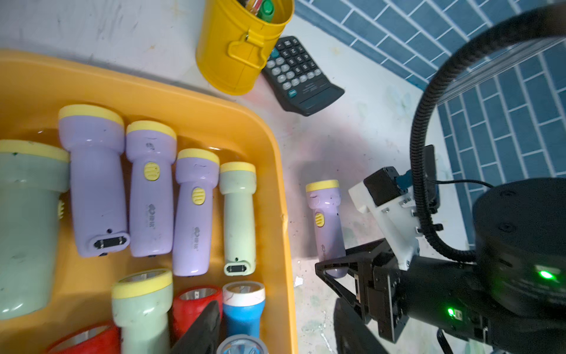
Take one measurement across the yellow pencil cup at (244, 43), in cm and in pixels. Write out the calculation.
True size ≈ 9.0 cm
Opposite edges: (200, 34), (272, 49)
Apparent size = √((272 − 200)² + (49 − 34)²) = 74 px
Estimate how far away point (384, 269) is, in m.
0.18
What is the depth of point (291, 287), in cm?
20.3
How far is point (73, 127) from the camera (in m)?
0.17
